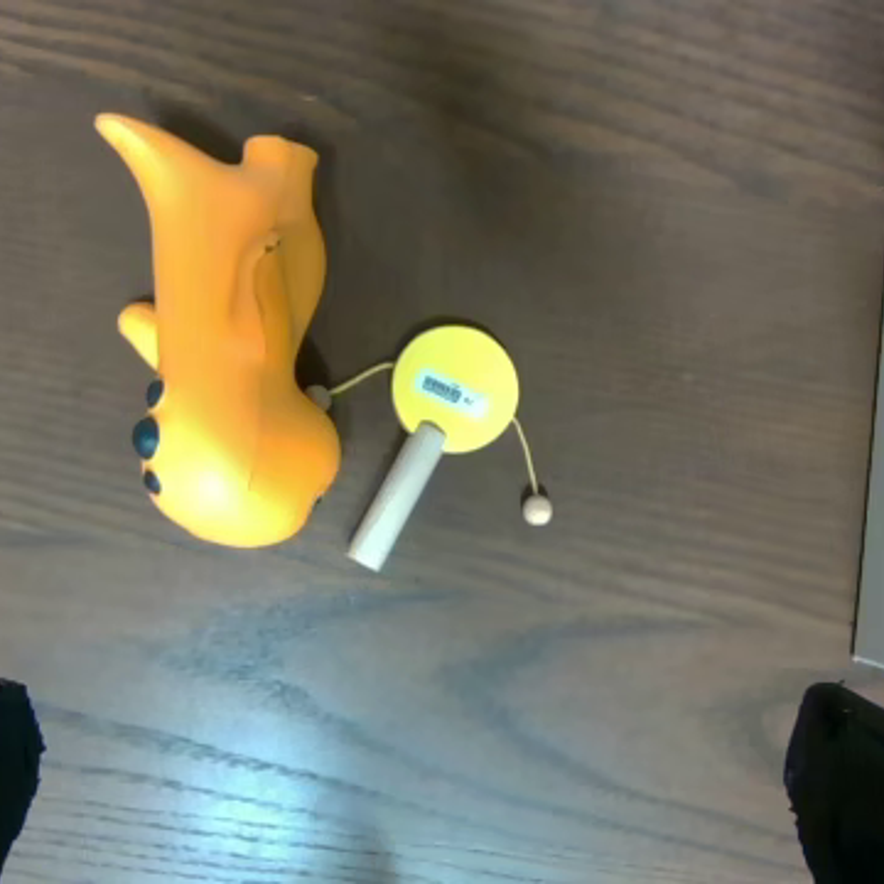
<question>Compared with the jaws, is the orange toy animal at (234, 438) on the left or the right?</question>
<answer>Left.</answer>
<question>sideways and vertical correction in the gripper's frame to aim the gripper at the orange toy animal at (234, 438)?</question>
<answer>5.2 cm left, then 3.7 cm down.</answer>
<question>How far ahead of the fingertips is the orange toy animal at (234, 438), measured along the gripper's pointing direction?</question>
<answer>Around 15.6 cm.</answer>
